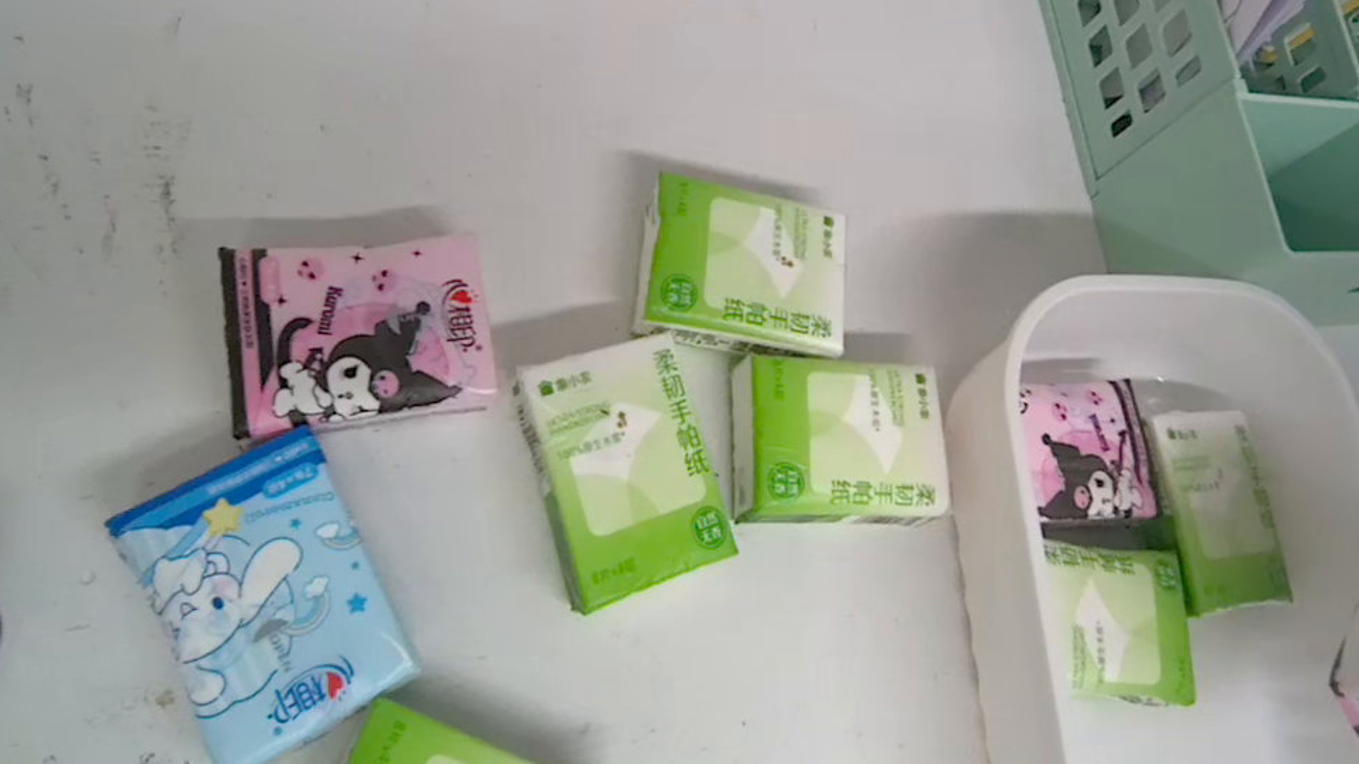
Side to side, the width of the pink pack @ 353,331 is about 4.9 cm.
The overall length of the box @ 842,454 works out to 7.5 cm.
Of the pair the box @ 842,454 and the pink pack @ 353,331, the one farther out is the box.
